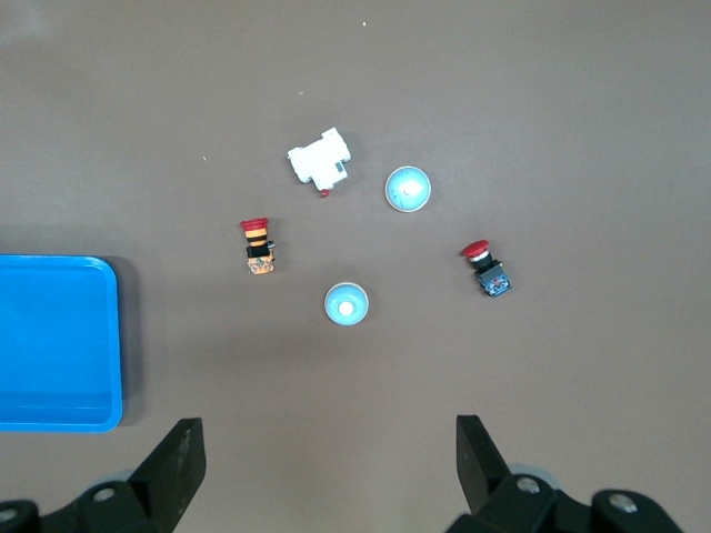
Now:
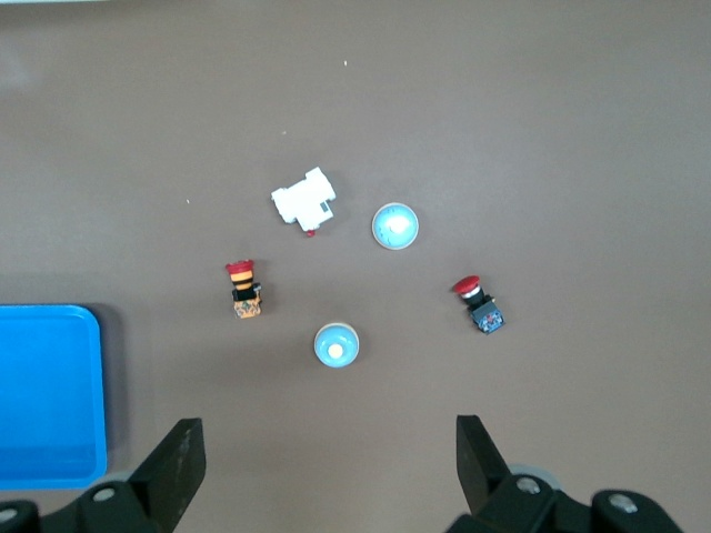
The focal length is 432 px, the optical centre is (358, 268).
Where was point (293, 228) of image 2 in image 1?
[308, 187]
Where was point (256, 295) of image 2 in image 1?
[269, 253]
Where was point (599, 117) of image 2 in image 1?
[614, 86]
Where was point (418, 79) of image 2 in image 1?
[436, 42]
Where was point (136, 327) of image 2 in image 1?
[151, 280]
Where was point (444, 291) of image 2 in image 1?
[454, 254]
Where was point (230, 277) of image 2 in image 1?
[245, 233]
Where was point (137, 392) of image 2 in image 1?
[151, 344]
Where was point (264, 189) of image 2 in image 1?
[281, 148]
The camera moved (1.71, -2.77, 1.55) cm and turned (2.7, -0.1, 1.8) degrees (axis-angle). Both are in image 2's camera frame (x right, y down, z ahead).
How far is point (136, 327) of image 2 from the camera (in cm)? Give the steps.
In image 1: (151, 280)
Lens distortion: small
Without the rotation = (151, 280) rotated by (-2.7, 0.1, -1.8) degrees = (152, 307)
Disparity in y = 307 - 327 = -20 px
Pixels from centre = 307 - 268 = 39 px
Depth = (focal length · move down - pixels from centre · move ahead) / disparity = (432 · (-2.77) - 39 · 1.55) / (-20) = (-1196.64 - 60.45) / (-20) = -1257.09 / (-20) = 62.9 cm
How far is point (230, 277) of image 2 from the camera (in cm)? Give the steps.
In image 1: (245, 233)
Lens distortion: small
Without the rotation = (245, 233) rotated by (-2.7, 0.1, -1.8) degrees = (245, 257)
Disparity in y = 257 - 277 = -20 px
Pixels from centre = 257 - 268 = -11 px
Depth = (focal length · move down - pixels from centre · move ahead) / disparity = (432 · (-2.77) - (-11) · 1.55) / (-20) = (-1196.64 - (-17.05)) / (-20) = -1179.59 / (-20) = 59.0 cm
